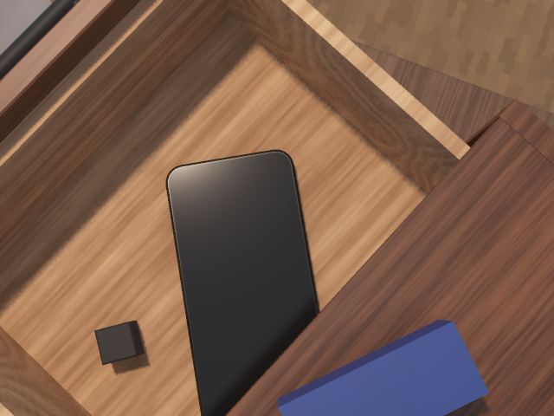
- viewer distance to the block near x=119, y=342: 44 centimeters
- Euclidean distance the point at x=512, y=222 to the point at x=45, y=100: 22 centimeters
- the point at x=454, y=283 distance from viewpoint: 34 centimeters
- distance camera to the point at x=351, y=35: 152 centimeters
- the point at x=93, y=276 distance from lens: 47 centimeters
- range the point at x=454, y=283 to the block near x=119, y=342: 20 centimeters
